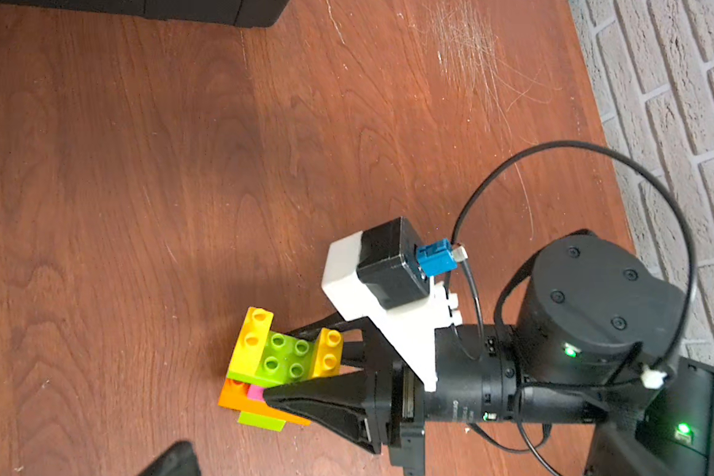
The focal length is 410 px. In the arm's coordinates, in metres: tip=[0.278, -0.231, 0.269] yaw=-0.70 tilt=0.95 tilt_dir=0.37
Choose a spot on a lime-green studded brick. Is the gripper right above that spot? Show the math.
Lime-green studded brick: at (287, 356)
Spot straight below the gripper: (205, 391)
Error right in the picture ≈ 0.042 m
Error up in the picture ≈ 0.022 m
Picture right, in the arm's axes = (cos(yaw), sin(yaw)) = (cos(-0.70), sin(-0.70)) = (0.765, -0.644)
Picture up, in the arm's axes = (-sin(yaw), cos(yaw)) = (0.644, 0.765)
Move = error right × picture right + error up × picture up = 0.042 × (0.765, -0.644) + 0.022 × (0.644, 0.765) = (0.046, -0.010) m
New position = tip + move = (0.278, -0.231) + (0.046, -0.010) = (0.324, -0.241) m
Distance to move = √(0.046² + (-0.010)²) = 0.047 m
Lined up (within 0.02 m)? 0.047 ≥ 0.02, so no
